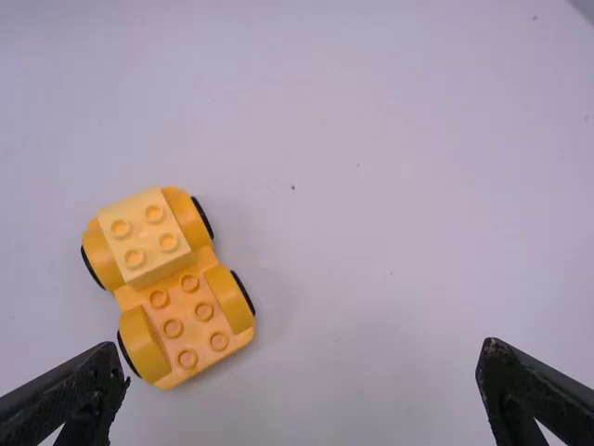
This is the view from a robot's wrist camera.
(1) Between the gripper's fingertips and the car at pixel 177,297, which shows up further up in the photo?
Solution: the car at pixel 177,297
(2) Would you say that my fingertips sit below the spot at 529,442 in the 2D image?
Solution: no
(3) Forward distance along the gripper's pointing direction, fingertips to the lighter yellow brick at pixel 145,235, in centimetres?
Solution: 7.8
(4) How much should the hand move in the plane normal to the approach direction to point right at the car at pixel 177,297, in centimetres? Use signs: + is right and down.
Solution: [-5.9, 3.4]
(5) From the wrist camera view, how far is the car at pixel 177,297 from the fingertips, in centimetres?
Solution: 9.9
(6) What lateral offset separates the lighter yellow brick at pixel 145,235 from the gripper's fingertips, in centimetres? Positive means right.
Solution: -7.1
